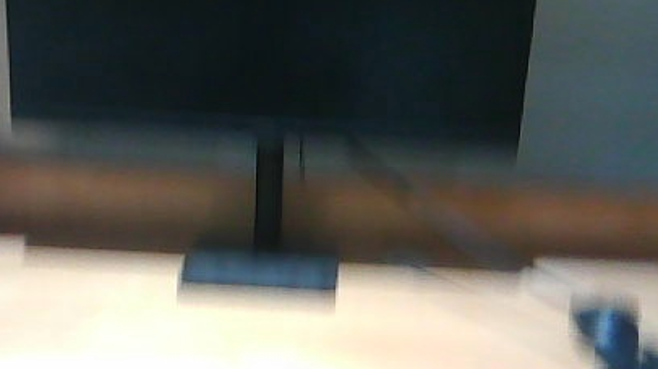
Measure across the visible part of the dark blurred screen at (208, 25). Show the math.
True span: about 56.1 cm
Edge pixels: (8, 25), (532, 25)
Span in pixels = 532 - 8 = 524 px
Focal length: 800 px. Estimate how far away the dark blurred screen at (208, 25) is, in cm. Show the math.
Depth = focal length * true span / span in pixels = 800 * 56.1 / 524 = 85.6 cm
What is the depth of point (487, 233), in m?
1.081
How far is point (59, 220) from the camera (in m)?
1.036
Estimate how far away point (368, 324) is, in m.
0.849
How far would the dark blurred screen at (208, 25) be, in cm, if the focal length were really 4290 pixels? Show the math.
Depth = focal length * true span / span in pixels = 4290 * 56.1 / 524 = 459.3 cm
